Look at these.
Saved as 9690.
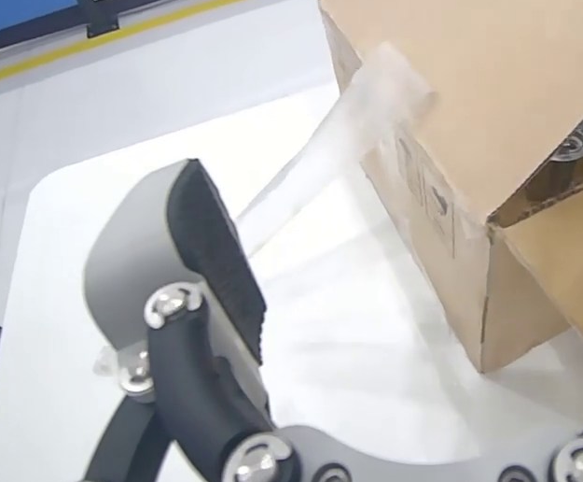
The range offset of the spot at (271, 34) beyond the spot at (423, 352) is 157 centimetres.
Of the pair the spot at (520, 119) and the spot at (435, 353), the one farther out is the spot at (435, 353).
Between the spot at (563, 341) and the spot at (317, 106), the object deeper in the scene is the spot at (317, 106).
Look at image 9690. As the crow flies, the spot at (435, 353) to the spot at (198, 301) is 25 centimetres.
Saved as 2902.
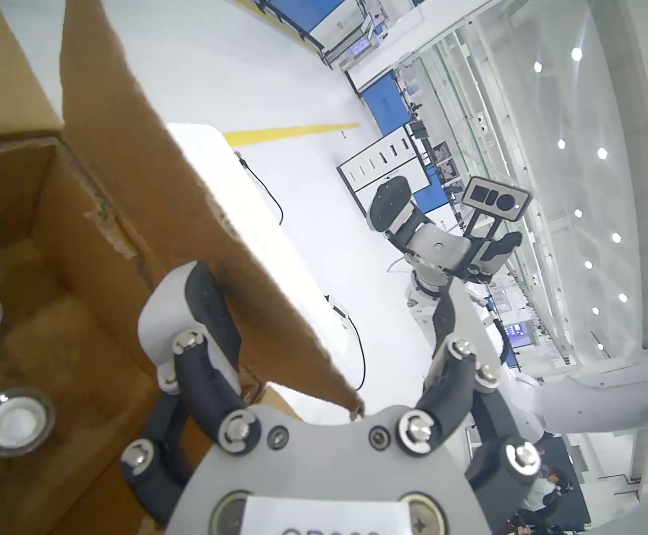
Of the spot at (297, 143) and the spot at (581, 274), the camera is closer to the spot at (297, 143).
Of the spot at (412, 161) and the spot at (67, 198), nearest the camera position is the spot at (67, 198).
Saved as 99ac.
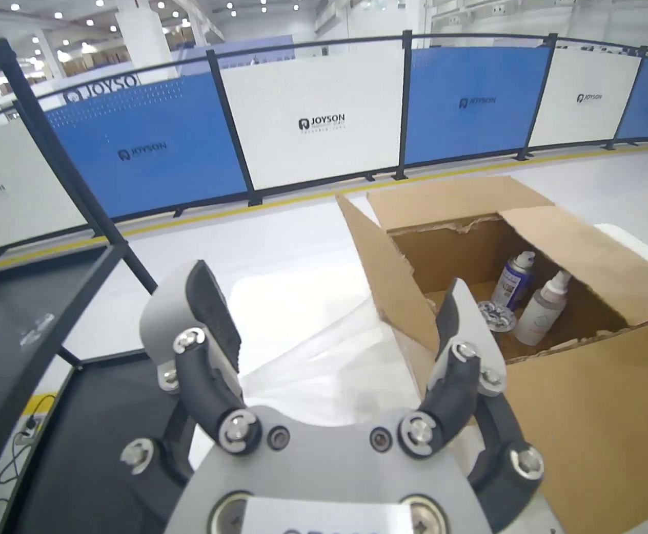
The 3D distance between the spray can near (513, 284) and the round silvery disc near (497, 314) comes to 7 centimetres.
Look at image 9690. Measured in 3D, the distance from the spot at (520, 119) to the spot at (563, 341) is 19 centimetres.
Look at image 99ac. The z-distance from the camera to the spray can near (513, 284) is 38 centimetres.
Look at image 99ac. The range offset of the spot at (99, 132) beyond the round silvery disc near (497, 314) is 152 centimetres.
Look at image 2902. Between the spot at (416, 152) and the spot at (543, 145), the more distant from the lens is the spot at (543, 145).
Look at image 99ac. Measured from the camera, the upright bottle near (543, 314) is 32 centimetres away.
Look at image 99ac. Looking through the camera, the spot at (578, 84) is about 224 centimetres away.
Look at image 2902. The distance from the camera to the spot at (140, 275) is 17 centimetres.
